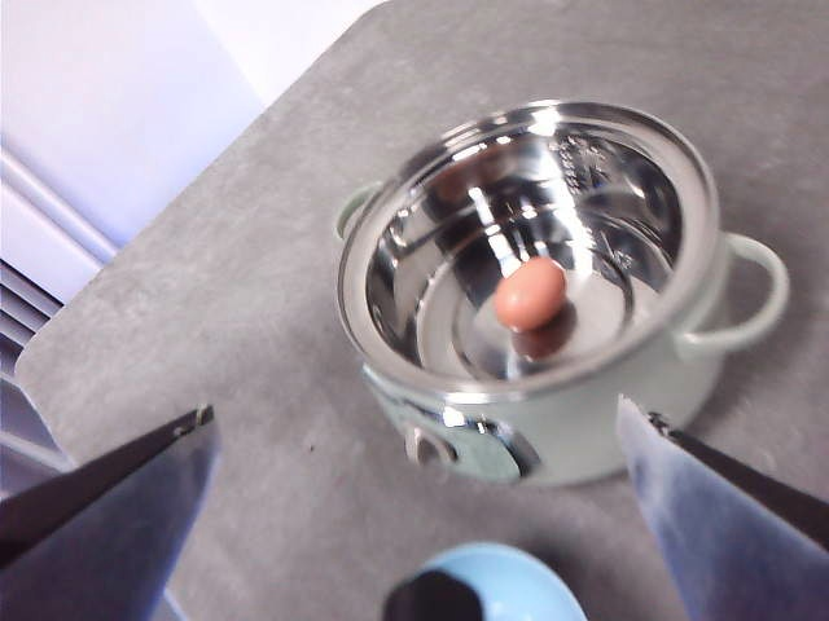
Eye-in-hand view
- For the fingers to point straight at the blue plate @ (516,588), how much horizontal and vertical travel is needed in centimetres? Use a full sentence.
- To center the blue plate on the tool axis, the gripper moves 5.4 centimeters right and 20.5 centimeters down.
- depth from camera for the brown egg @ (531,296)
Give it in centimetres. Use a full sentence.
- The camera depth at the brown egg @ (531,296) is 38.8 centimeters.
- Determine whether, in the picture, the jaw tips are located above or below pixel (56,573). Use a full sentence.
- The jaw tips appear above pixel (56,573) in the picture.
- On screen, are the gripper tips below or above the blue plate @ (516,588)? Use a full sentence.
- In the shot, the gripper tips are above the blue plate @ (516,588).
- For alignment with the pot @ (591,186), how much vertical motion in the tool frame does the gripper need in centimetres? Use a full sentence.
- The TCP, moving up or down in the tool frame to center on the pot, needs to go 0.2 centimeters up.
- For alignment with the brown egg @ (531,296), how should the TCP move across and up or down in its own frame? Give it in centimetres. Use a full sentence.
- To center the brown egg @ (531,296) on the tool axis, the gripper moves 7.2 centimeters right and 6.1 centimeters down.
